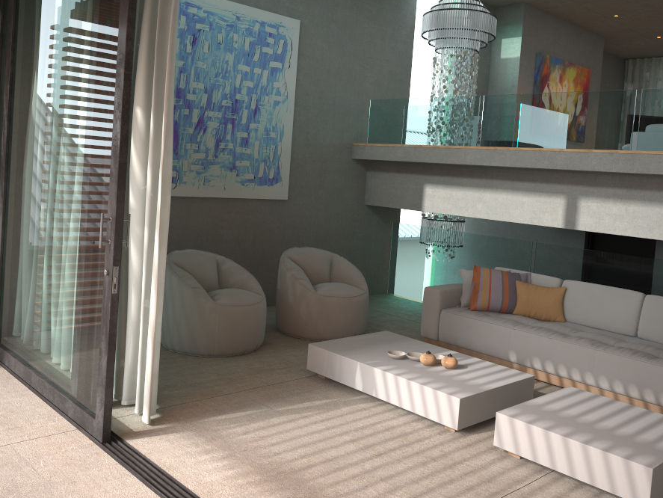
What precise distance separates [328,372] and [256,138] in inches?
123

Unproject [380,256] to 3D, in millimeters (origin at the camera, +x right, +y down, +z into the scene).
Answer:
(661, 101, 8858)

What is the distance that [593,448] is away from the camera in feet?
11.6

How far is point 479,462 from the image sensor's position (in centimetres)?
386

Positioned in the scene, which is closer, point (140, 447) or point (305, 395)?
point (140, 447)

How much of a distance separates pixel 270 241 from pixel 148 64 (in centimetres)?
370

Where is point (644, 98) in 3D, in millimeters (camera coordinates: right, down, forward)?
(2808, -1348, 5798)

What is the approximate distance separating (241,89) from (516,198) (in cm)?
313

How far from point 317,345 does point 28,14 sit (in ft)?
10.6

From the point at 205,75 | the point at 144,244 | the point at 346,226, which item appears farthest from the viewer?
the point at 346,226

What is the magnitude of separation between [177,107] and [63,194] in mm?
2538

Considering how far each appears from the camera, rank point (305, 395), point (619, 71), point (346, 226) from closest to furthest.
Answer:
point (305, 395), point (346, 226), point (619, 71)

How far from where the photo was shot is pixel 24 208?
4.71 meters

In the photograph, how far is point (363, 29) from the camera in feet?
26.5

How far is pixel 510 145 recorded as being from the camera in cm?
682

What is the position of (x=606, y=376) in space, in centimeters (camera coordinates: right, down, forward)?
(207, 95, 503)

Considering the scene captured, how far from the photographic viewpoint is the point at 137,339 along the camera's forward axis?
428 centimetres

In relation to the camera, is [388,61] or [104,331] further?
[388,61]

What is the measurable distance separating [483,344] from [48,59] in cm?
411

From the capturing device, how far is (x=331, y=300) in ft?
20.4

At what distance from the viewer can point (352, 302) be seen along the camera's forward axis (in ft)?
20.7

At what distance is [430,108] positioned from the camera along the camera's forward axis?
7568 millimetres

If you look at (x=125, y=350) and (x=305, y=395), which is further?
(x=305, y=395)
